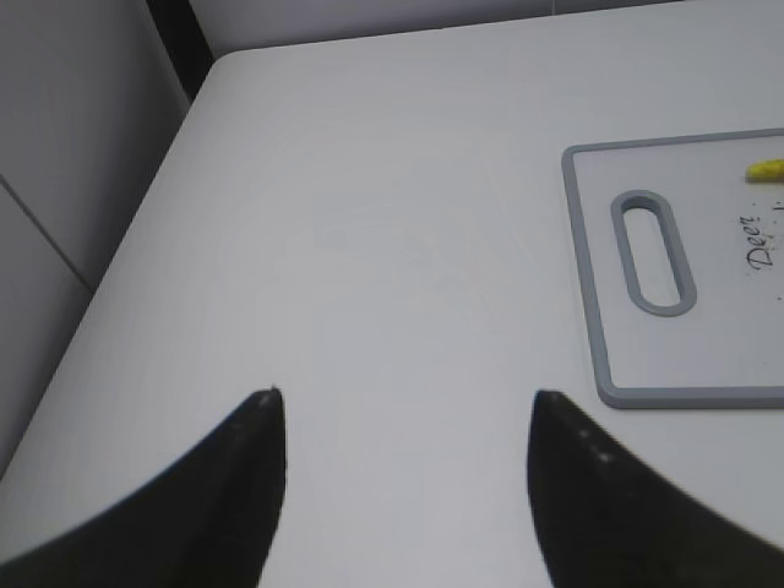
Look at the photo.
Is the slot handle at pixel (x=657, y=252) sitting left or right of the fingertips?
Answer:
right
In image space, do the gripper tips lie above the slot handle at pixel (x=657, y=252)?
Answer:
no
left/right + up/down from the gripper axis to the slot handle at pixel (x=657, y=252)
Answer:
right: 0.174 m and down: 0.057 m
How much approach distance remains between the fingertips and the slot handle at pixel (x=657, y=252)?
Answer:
0.292 m
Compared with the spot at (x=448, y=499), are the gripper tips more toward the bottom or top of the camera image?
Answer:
top
